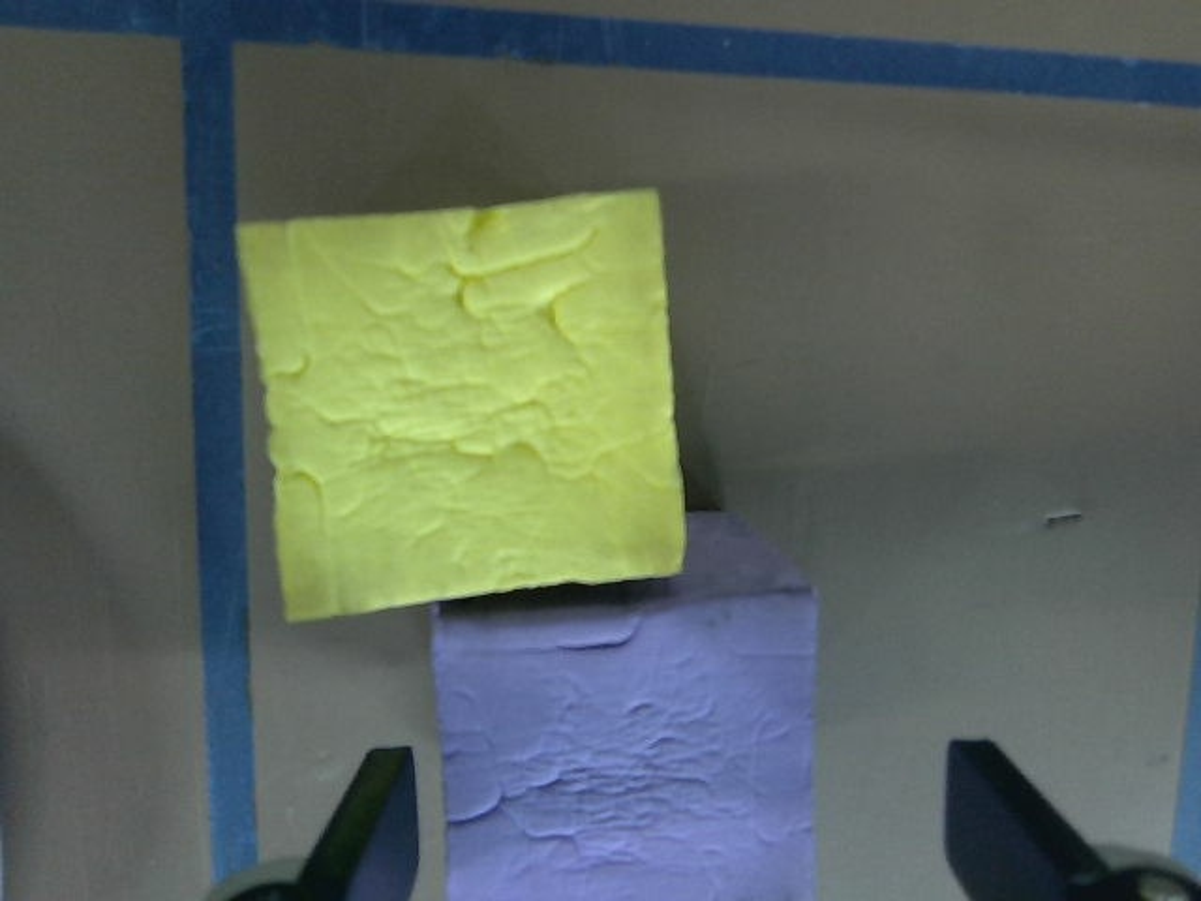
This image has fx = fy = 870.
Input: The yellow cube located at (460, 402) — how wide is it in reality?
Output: Measured across, the yellow cube located at (460, 402) comes to 6 centimetres.
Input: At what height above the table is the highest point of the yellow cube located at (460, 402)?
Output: The top of the yellow cube located at (460, 402) is 6 centimetres above the table.
